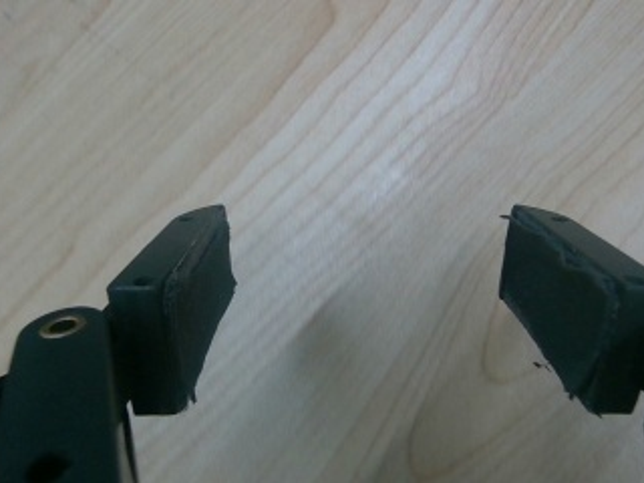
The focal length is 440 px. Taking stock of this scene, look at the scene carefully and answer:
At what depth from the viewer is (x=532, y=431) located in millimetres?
107

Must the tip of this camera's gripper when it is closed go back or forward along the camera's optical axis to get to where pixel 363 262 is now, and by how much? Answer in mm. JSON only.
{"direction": "forward", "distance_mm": 20}

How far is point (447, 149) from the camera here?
5.38 inches

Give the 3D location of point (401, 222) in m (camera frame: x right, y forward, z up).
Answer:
(0.024, 0.132, 0.006)

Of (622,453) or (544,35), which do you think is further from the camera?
(544,35)

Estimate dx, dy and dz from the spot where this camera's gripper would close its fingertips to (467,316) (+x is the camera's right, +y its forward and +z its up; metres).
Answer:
(0.027, 0.008, -0.019)

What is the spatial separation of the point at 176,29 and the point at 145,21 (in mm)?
18

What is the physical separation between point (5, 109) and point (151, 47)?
0.236 feet

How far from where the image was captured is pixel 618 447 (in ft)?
0.332

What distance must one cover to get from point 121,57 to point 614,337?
0.660 feet

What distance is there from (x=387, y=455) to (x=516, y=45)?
5.28 inches

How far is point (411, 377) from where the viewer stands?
0.386ft

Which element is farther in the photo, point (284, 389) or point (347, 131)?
point (347, 131)

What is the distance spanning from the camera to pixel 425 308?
0.402 feet

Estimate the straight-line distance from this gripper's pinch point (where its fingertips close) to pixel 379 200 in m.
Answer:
0.030

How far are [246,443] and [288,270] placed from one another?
2.00 inches

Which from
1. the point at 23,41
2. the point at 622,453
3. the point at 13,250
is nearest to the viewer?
the point at 622,453

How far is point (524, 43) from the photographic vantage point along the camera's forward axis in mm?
143

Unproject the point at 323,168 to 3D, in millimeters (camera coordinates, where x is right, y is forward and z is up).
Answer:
(0, 145, 24)

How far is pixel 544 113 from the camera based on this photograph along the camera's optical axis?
0.436 ft

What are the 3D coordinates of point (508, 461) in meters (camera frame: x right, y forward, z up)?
(0.046, 0.106, -0.055)

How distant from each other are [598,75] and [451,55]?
0.046 metres

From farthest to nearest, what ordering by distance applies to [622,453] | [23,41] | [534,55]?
[23,41]
[534,55]
[622,453]

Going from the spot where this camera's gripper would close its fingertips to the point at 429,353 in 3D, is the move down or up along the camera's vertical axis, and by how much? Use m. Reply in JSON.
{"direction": "down", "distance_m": 0.029}

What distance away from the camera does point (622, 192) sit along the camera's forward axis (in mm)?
120

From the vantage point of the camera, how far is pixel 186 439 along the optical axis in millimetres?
128

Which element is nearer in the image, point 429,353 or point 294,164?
point 429,353
